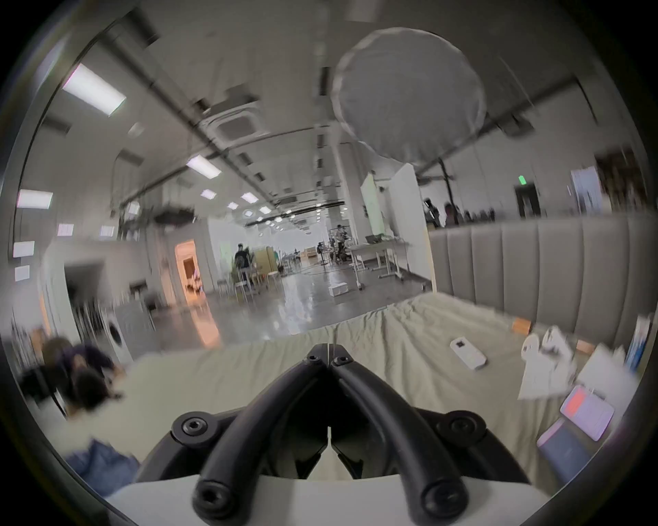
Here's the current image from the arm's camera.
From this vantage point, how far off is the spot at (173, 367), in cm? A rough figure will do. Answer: approximately 73 centimeters
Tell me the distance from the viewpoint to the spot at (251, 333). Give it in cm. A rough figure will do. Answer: approximately 233 centimeters
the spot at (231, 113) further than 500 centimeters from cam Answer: no
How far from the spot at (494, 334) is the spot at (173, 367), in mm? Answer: approximately 1401 millimeters
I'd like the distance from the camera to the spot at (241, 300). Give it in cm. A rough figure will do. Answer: approximately 445 centimeters
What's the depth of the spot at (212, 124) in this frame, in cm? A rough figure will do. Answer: approximately 231 centimeters
